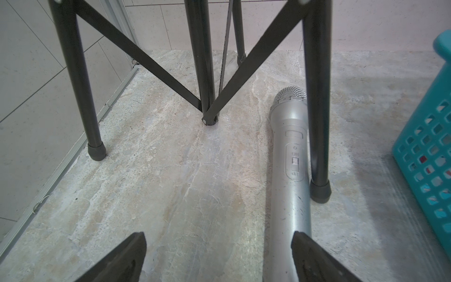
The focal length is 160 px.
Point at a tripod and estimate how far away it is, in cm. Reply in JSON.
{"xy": [207, 73], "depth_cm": 16.1}
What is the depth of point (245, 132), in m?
0.216
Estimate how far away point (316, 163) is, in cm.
12.9
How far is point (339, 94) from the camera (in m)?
0.247
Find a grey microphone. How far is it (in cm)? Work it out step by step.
Pixel: (291, 170)
Opposite edges: (272, 184), (308, 184)
Span in pixels = 308 − 272 = 36 px
Physical span ≈ 3.2 cm
Distance from the camera = focal length × physical span ÷ span in pixels = 160 × 3.2 ÷ 36 = 14.2 cm
